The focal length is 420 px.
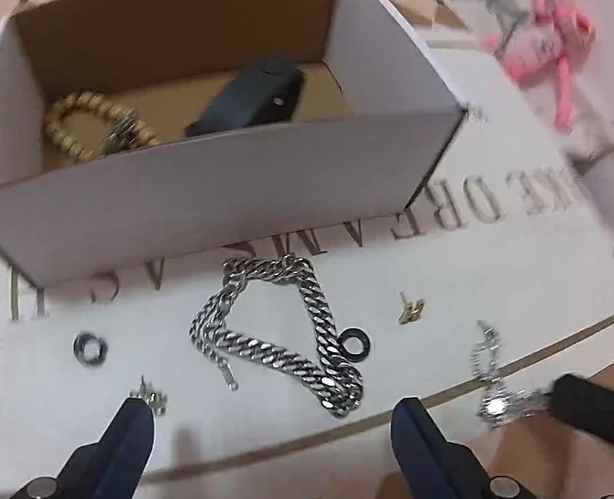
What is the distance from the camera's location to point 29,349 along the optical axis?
0.141m

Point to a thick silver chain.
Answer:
[278, 331]

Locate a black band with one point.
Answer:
(250, 95)

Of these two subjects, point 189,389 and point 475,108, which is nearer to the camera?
point 189,389

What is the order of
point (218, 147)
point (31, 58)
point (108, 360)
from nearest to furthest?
point (218, 147)
point (108, 360)
point (31, 58)

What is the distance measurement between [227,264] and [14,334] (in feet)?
0.323

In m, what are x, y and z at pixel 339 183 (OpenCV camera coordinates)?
(0.012, -0.025, 0.160)

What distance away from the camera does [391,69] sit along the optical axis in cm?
17.6

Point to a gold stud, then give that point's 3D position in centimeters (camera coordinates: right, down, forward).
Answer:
[412, 308], at (4.6, 2.5, 17.6)

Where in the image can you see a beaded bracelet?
(93, 130)

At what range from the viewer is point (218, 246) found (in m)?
0.176

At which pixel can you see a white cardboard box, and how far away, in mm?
[199, 198], 140 mm

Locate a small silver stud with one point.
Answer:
(151,396)

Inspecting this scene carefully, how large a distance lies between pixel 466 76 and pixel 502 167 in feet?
0.277

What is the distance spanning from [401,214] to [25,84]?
19.6 centimetres

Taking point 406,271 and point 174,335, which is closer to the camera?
point 174,335

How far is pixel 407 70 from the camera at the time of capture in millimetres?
165

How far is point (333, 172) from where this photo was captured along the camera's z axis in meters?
0.151

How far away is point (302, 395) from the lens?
0.152m

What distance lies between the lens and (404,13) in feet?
0.975

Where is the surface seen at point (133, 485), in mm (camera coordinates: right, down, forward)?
(-43, 58, 86)

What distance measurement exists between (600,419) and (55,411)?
203 millimetres

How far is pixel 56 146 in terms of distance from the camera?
184 millimetres
